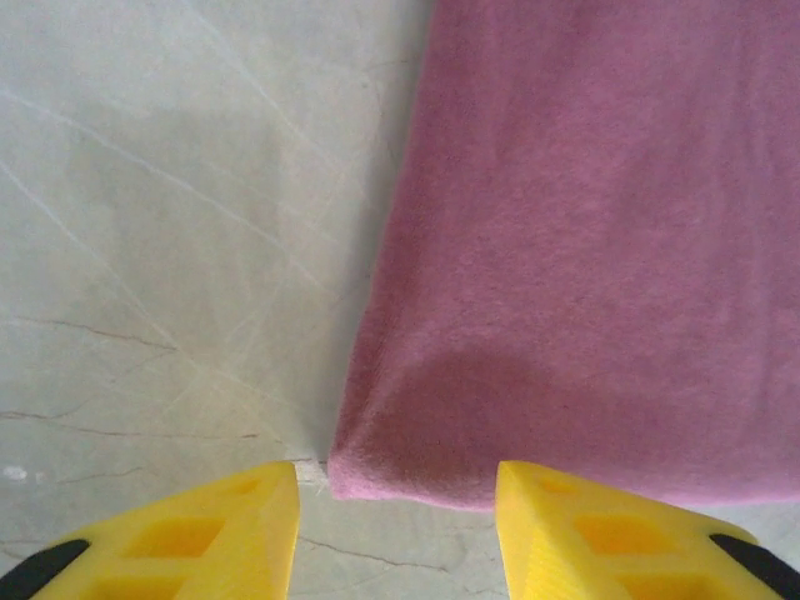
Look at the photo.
the maroon cloth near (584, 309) L/R of the gripper	right
measured depth of the maroon cloth	0.111 m
